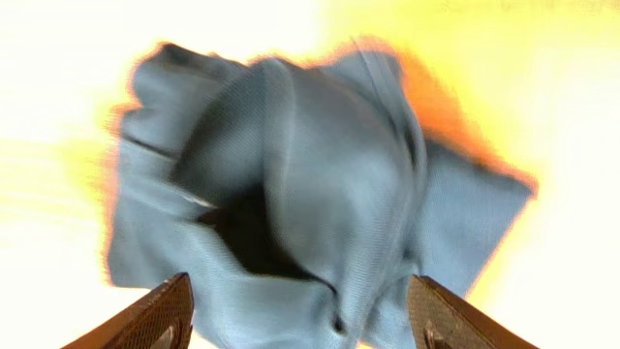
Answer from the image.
(1) The black garment at (343, 171), left or right of the fingertips, and how much, in cm? Reply in plain English.
Solution: Roughly 1.9 cm to the right for the black garment at (343, 171).
(2) How far ahead of your fingertips is the black garment at (343, 171), counting only the way the gripper faces, in cm? Tell me briefly.
Solution: Still 7.9 cm.
